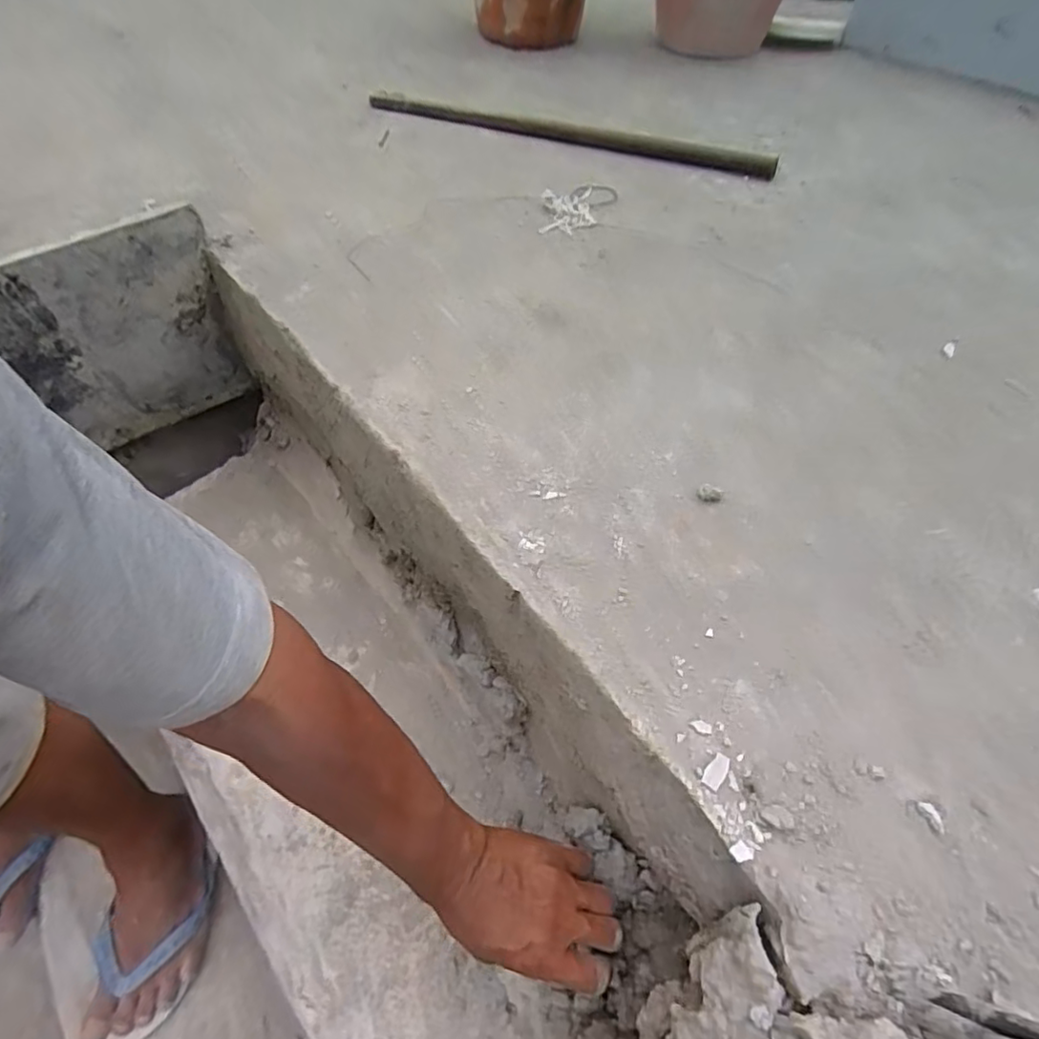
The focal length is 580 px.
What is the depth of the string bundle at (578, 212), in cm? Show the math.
Opposite edges: (543, 207), (618, 197)
Real span ≈ 9.0 cm
Span in pixels = √((618 − 543)² + (207 − 197)²) = 76 px
Depth = focal length × real span / span in pixels = 580 × 9.0 / 76 = 68.7 cm
